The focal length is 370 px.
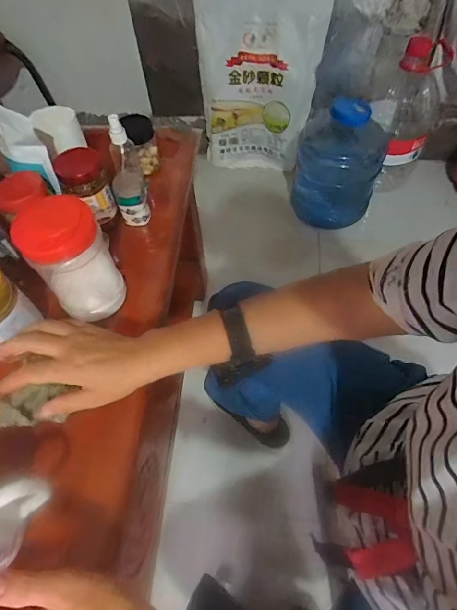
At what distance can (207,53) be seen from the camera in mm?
1161

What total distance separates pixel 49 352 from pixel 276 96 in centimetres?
116.1

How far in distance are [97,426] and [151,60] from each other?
4.127 feet

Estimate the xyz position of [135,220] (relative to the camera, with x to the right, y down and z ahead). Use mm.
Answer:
(-150, -135, 592)

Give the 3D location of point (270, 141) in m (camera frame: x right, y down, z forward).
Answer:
(0.149, -0.588, 1.327)

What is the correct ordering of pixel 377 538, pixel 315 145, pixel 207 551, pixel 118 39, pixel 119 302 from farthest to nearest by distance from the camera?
pixel 118 39
pixel 315 145
pixel 207 551
pixel 119 302
pixel 377 538

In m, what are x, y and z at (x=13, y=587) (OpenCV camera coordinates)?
(-0.159, 0.209, 0.273)

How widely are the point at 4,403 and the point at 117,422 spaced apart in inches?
4.97

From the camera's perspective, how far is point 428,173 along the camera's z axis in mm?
1329

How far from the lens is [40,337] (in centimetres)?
37.9

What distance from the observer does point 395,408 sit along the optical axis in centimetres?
46.7

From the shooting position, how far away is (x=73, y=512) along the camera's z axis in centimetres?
40.2

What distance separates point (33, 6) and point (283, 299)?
1.455 m

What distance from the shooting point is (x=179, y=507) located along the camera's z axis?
80.8cm

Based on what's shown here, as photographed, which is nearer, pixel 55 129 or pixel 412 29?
pixel 55 129

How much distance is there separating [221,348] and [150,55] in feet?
4.014

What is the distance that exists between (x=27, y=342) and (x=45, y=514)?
18.4 centimetres

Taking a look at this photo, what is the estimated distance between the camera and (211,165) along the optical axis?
1.373 m

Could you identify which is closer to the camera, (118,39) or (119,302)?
(119,302)

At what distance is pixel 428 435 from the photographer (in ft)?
0.991

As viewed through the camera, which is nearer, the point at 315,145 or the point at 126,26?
the point at 315,145

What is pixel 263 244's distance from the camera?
51.52 inches

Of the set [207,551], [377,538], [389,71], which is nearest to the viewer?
[377,538]
